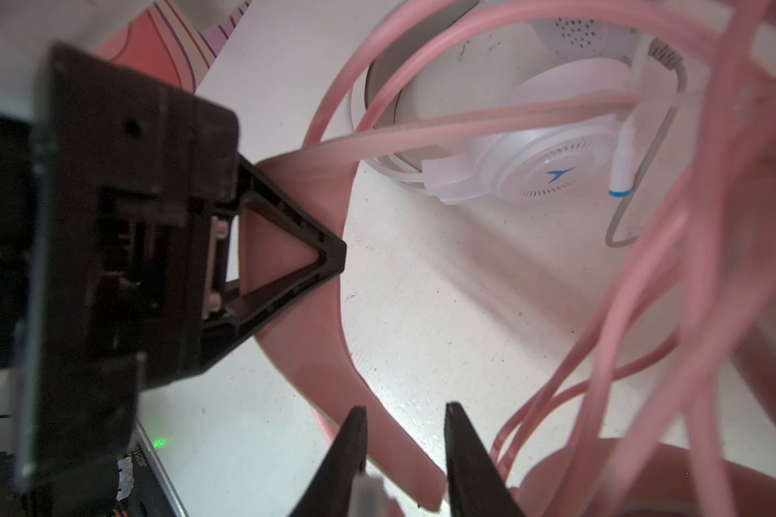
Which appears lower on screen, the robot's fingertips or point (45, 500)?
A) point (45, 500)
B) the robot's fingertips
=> A) point (45, 500)
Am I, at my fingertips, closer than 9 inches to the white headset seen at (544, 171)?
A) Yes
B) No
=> A) Yes
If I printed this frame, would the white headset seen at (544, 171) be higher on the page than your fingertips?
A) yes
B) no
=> A) yes
